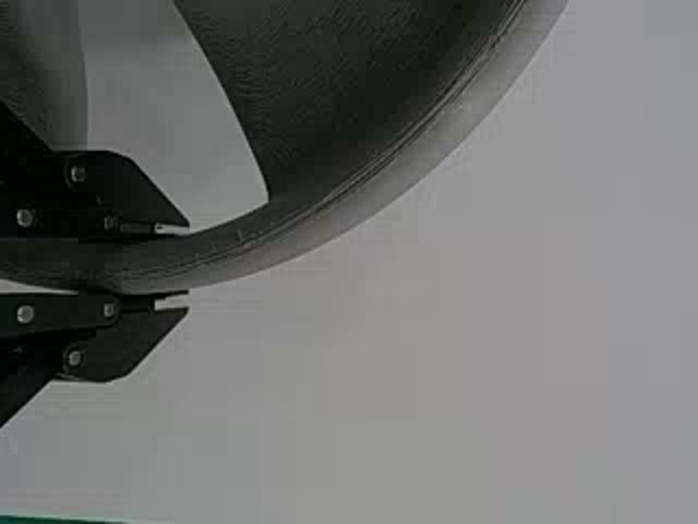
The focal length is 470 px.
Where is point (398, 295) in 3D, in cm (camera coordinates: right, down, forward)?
(2.5, 1.7, 23.5)

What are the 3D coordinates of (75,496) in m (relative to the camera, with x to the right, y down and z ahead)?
(-0.151, 0.130, 0.266)

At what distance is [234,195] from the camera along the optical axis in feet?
0.795

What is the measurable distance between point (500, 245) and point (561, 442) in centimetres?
10.4

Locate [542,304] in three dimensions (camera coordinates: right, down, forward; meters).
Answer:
(0.095, 0.021, 0.226)

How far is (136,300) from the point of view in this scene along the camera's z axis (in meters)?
0.131

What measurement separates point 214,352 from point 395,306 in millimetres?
98

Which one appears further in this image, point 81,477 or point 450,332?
point 81,477

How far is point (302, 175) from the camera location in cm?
13.6

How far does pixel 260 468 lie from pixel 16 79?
0.202 meters

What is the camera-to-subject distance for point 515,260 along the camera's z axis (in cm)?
22.6

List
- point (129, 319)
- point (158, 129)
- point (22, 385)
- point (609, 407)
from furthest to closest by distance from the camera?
point (158, 129)
point (609, 407)
point (129, 319)
point (22, 385)

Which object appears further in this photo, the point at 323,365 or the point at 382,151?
the point at 323,365

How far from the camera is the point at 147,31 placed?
9.58 inches

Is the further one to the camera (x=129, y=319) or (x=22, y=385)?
(x=129, y=319)

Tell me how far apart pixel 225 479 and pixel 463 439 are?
0.420ft

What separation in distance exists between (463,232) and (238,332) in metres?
0.125

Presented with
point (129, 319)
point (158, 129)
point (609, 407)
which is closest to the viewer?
point (129, 319)

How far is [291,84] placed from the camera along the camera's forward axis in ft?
0.449

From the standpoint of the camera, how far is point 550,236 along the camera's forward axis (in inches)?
8.78

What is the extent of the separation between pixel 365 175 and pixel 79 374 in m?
0.081

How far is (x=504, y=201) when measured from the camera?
22.5cm

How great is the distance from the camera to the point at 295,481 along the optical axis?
0.816ft
